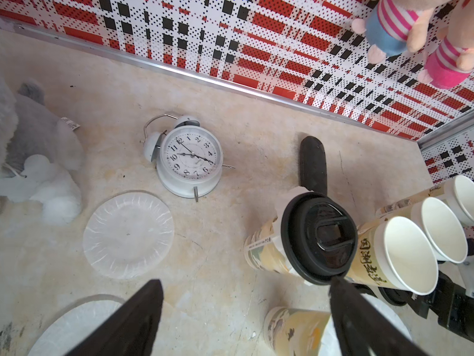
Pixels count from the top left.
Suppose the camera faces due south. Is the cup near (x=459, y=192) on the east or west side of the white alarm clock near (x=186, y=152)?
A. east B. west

B

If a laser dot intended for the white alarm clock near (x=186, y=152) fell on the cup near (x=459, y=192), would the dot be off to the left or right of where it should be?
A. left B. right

B

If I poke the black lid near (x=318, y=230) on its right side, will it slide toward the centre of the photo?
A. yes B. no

A

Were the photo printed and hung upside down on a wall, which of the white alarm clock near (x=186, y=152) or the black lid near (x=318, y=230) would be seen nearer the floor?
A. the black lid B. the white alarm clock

B

